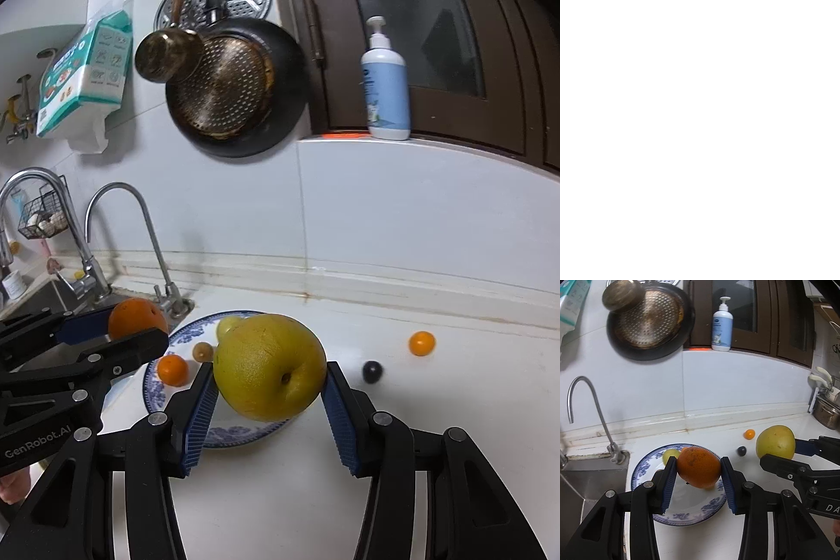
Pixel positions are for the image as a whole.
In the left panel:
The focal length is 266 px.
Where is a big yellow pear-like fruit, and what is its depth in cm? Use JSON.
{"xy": [269, 366], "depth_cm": 9.6}
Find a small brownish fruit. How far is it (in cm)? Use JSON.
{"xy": [203, 350], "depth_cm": 33.0}
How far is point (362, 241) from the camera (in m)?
0.366
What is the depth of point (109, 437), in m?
0.066
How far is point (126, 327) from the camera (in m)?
0.144
